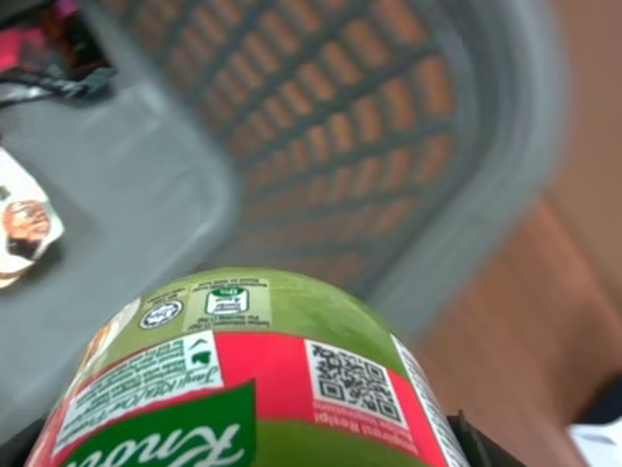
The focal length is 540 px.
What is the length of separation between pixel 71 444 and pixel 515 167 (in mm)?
184

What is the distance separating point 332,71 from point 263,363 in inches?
9.63

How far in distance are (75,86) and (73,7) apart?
0.199 feet

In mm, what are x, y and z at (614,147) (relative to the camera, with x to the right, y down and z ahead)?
(293, -83, 557)

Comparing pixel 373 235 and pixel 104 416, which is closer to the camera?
pixel 104 416

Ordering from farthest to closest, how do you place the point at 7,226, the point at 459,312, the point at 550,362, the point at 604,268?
the point at 604,268 → the point at 550,362 → the point at 459,312 → the point at 7,226

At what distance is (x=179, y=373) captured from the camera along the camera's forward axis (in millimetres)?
70

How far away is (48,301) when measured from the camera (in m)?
0.347

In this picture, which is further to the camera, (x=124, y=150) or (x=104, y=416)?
(x=124, y=150)

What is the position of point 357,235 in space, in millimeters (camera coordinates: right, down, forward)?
(20, 1, 246)

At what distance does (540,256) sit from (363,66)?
0.421 meters

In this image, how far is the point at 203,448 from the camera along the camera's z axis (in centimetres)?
5.9

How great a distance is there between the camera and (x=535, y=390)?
23.09 inches

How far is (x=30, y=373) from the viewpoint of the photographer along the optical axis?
335 mm

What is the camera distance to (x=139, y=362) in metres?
0.074

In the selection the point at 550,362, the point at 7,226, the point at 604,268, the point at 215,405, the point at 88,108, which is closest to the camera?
the point at 215,405

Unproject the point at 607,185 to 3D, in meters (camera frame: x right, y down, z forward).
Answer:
(0.303, -0.048, 0.587)

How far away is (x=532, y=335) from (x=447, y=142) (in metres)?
0.423

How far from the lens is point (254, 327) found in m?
0.078

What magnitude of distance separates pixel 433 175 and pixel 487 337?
37.7 centimetres

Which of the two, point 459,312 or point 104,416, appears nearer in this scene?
point 104,416

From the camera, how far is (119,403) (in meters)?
0.067

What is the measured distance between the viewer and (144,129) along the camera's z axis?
398mm
